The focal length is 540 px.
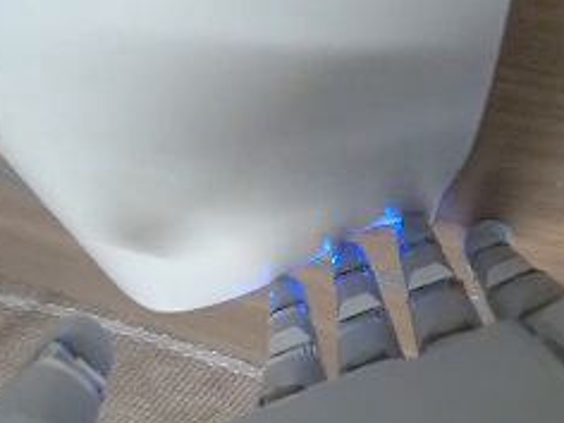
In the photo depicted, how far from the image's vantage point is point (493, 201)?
0.148 m

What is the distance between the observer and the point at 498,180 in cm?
14.2

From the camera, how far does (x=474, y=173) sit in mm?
143

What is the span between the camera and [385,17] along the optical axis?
0.113 m

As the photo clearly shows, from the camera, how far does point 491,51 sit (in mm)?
110

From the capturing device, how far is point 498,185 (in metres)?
0.143
